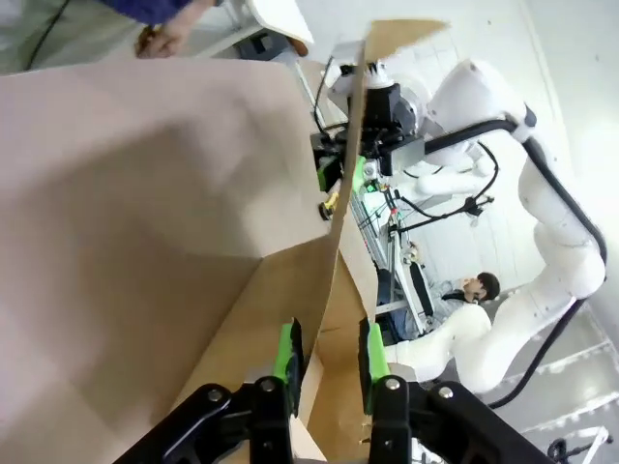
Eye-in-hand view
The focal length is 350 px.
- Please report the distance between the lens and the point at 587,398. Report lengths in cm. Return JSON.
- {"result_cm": 216.1}
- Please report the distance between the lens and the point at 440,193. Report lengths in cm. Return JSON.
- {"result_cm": 170.5}
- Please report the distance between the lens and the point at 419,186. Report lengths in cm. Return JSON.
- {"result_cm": 169.4}
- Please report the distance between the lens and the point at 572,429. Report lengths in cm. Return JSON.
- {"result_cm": 200.9}
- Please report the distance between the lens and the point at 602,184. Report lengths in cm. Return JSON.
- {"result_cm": 239.4}
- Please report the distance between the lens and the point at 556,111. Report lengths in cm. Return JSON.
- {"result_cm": 248.4}
